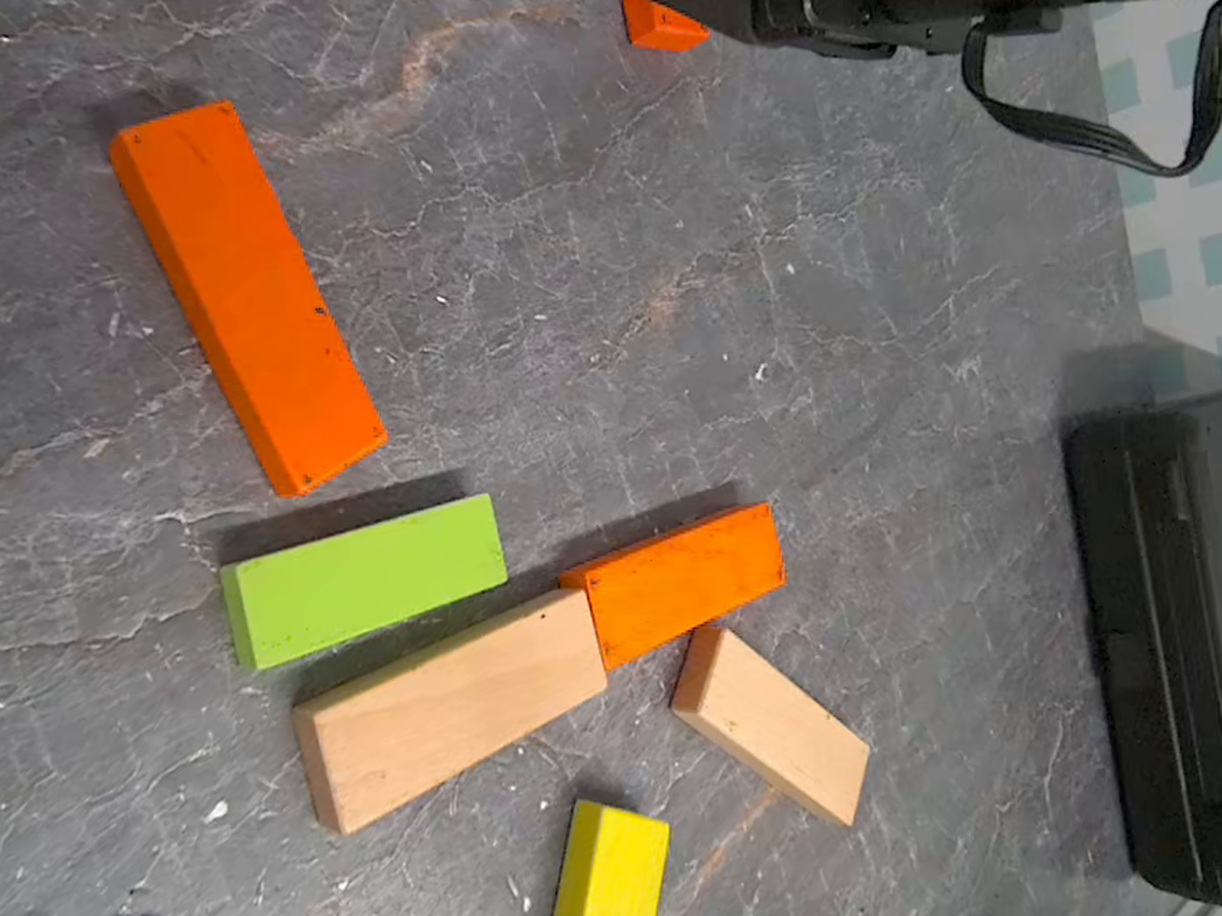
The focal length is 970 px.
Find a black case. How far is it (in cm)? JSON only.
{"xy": [1192, 476], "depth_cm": 47.4}
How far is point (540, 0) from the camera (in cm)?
32.2
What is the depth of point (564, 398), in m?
0.309
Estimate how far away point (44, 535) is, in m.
0.212
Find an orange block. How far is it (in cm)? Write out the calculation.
Location: (192, 176)
Edge pixels: (190, 324), (308, 267)
Apparent span = sqrt((308 - 190)^2 + (324 - 267)^2) = 131 px
True span ≈ 3.2 cm
Depth = focal length * true span / apparent span = 970 * 3.2 / 131 = 23.7 cm
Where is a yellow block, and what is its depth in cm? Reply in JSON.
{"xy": [605, 909], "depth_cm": 27.8}
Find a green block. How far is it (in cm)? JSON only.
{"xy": [308, 596], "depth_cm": 23.6}
